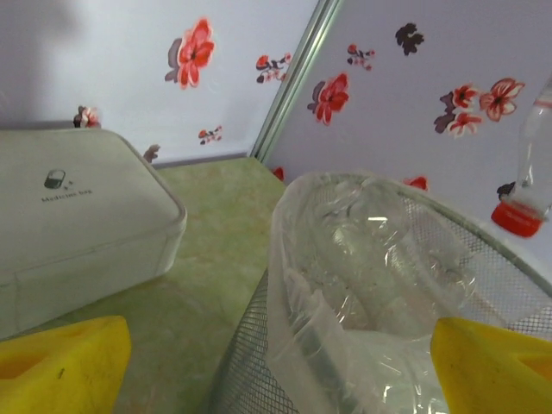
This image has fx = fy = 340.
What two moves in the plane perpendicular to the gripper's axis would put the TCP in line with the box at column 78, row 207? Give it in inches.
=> The gripper should go 9.0 in left and 4.4 in down.
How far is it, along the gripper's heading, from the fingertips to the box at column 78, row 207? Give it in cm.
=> Still 25.7 cm.
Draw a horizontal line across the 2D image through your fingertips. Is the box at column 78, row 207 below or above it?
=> In the 2D image, the box at column 78, row 207 is above the fingertips.
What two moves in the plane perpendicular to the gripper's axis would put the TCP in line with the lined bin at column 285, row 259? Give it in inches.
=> You'd move 0.1 in right and 0.9 in down.
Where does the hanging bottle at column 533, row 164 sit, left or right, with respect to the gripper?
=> Right!
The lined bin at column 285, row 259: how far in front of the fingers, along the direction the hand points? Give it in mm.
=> Approx. 54 mm.
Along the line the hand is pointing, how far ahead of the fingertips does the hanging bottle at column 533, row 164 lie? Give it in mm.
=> Still 145 mm.
